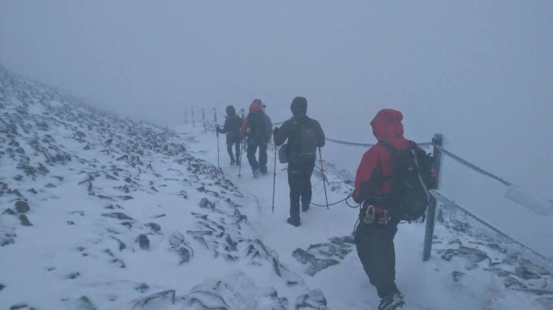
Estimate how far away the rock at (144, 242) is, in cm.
477.0
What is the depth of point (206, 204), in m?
7.027
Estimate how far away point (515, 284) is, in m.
4.617
